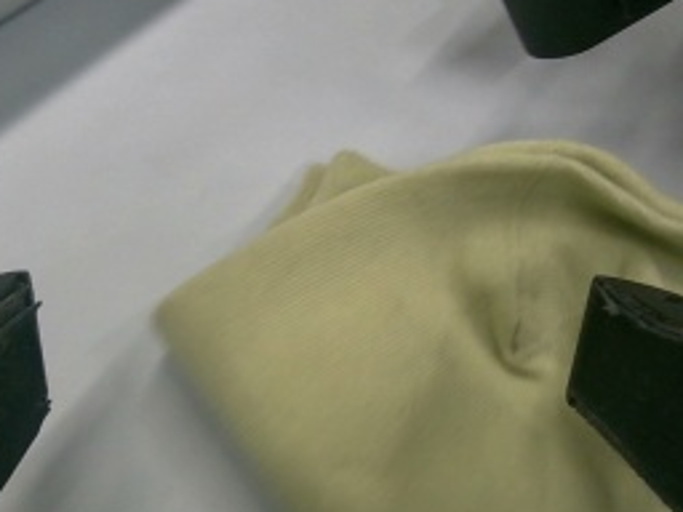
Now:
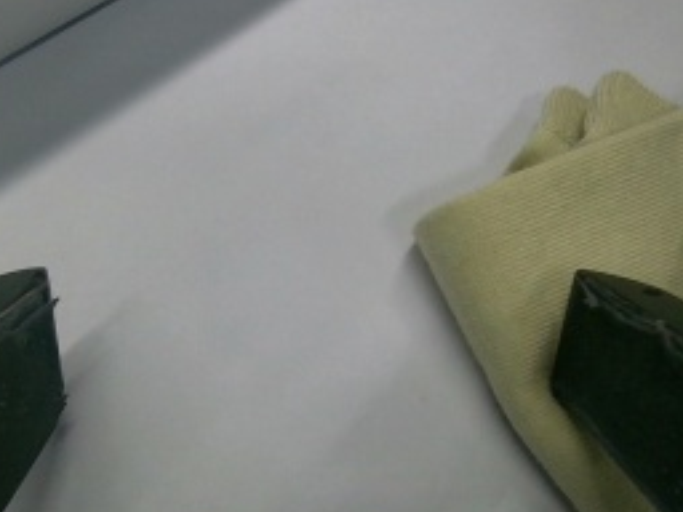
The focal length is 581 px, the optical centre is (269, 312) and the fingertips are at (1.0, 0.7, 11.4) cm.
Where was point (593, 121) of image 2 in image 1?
[324, 188]
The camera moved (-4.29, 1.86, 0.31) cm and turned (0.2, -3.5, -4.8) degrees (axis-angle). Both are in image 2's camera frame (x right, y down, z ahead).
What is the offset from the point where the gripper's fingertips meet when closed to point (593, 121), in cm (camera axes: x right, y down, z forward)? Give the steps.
Same point in image 1: (324, 188)
Lens distortion: small
With the camera's turn undone = (324, 188) rotated by (-0.2, 3.5, 4.8) degrees = (370, 196)
Parallax in x = 370 - 593 = -223 px
Pixels from centre = 370 - 269 = 101 px
Depth = (focal length * move right - pixels from centre * move ahead) / parallax = (581 * (-4.29) - 101 * 0.31) / (-223) = (-2492.49 - 31.31) / (-223) = -2523.8 / (-223) = 11.3 cm
Right of the camera = (x - centre x) * depth / focal length = (593 - 269) * 11.3 / 581 = 6.3 cm
Down from the camera = (y - centre y) * depth / focal length = (121 - 312) * 11.3 / 581 = -3.7 cm
From the fingertips = (right, down, depth) - fingertips = (6.3, -3.7, 11.3) - (1.0, 0.7, 11.4) = (5.3, -4.4, -0.1) cm
Is that point where the fingertips would close? no
